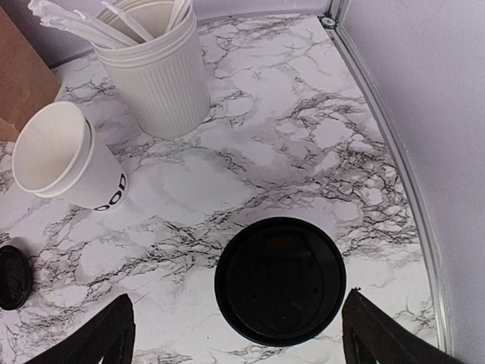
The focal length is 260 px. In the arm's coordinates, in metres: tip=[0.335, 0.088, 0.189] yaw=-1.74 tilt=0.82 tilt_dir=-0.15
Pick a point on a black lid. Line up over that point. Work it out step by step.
Black lid: pixel (280, 272)
Where the gripper would land: (240, 300)
Offset right in the picture ≈ 0.026 m
Offset up in the picture ≈ 0.016 m
Picture right, in the arm's axes = (cos(yaw), sin(yaw)) = (cos(-1.74), sin(-1.74)) = (-0.168, -0.986)
Picture up, in the arm's axes = (-sin(yaw), cos(yaw)) = (0.986, -0.168)
Move = offset right × picture right + offset up × picture up = 0.026 × (-0.168, -0.986) + 0.016 × (0.986, -0.168) = (0.011, -0.028) m
Goal = tip + move = (0.335, 0.088) + (0.011, -0.028) = (0.346, 0.060) m
Length of the move = √(0.011² + (-0.028)²) = 0.030 m
Lined up to begin with (within 0.02 m)? 0.030 ≥ 0.02, so no
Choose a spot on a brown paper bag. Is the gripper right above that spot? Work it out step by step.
Brown paper bag: pixel (29, 86)
Where the gripper would land: (240, 300)
Offset right in the picture ≈ -0.316 m
Offset up in the picture ≈ 0.256 m
Picture right, in the arm's axes = (cos(yaw), sin(yaw)) = (cos(-1.74), sin(-1.74)) = (-0.168, -0.986)
Picture up, in the arm's axes = (-sin(yaw), cos(yaw)) = (0.986, -0.168)
Move = offset right × picture right + offset up × picture up = -0.316 × (-0.168, -0.986) + 0.256 × (0.986, -0.168) = (0.306, 0.269) m
Goal = tip + move = (0.335, 0.088) + (0.306, 0.269) = (0.641, 0.357) m
Length of the move = √(0.306² + 0.269²) = 0.407 m
Lined up (within 0.02 m)? 0.407 ≥ 0.02, so no
